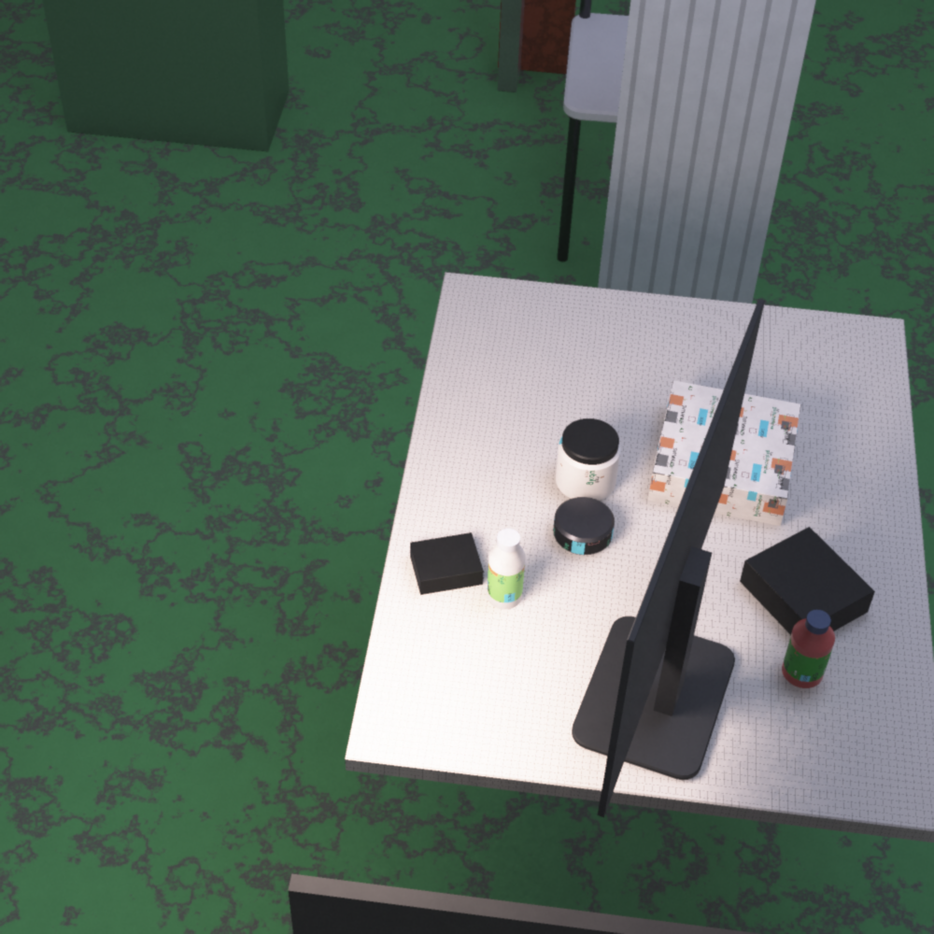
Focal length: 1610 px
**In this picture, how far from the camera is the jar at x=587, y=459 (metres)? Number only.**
2.25

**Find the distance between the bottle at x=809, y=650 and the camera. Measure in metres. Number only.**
2.05

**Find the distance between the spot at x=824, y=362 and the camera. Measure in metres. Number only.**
2.53

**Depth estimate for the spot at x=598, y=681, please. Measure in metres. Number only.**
2.10

